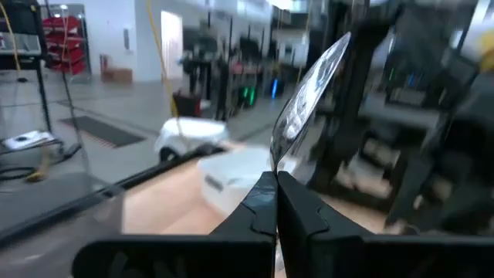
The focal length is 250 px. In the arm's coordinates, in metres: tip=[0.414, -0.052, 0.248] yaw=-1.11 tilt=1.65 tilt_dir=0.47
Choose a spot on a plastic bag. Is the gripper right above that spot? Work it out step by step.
Plastic bag: at (310, 85)
Going straight down, the gripper lands at: (272, 184)
Gap right in the image ≈ 0.010 m
Gap up in the image ≈ 0.005 m
Image right, in the arm's axes = (cos(yaw), sin(yaw)) = (cos(-1.11), sin(-1.11)) = (0.445, -0.896)
Image up, in the arm's axes = (-sin(yaw), cos(yaw)) = (0.896, 0.445)
Move = gap right · image right + gap up · image up = 0.010 · (0.445, -0.896) + 0.005 · (0.896, 0.445) = (0.009, -0.007) m
New position = tip + move = (0.414, -0.052) + (0.009, -0.007) = (0.423, -0.059) m
Length of the move = √(0.009² + (-0.007)²) = 0.011 m
Lined up (within 0.02 m)? 0.011 < 0.02, so yes
